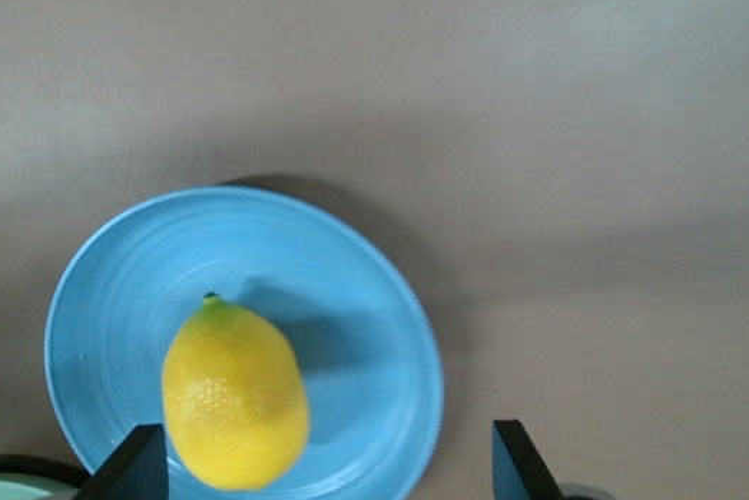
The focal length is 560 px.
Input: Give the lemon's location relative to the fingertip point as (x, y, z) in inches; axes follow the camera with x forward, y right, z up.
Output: 2.6, -1.7, -0.4
